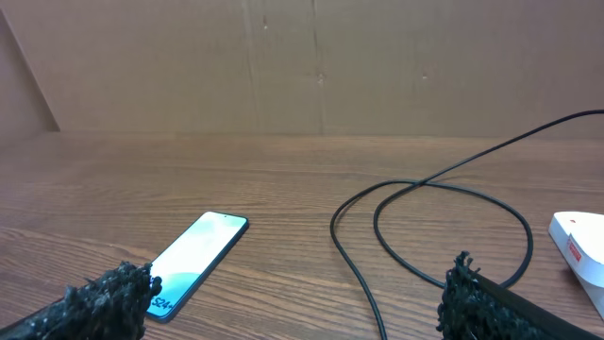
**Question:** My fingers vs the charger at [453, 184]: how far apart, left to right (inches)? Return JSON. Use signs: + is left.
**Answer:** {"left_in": -8.7}

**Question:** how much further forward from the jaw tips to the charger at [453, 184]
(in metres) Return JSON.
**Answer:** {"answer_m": 0.322}

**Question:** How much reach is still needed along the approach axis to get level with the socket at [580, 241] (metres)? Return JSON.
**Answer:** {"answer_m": 0.140}

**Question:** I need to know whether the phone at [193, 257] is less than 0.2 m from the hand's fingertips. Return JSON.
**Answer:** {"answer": false}

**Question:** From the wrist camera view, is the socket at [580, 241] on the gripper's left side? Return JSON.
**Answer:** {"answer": false}

